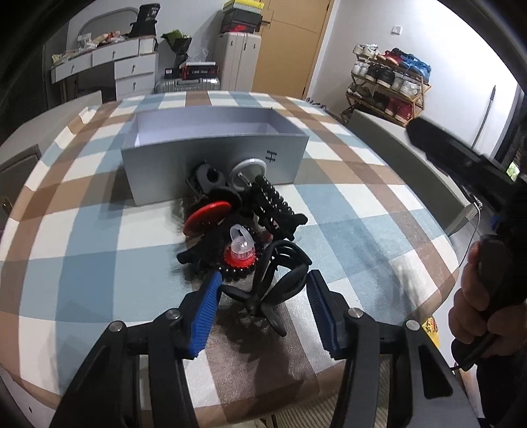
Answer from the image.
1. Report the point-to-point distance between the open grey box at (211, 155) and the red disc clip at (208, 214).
about 0.062 m
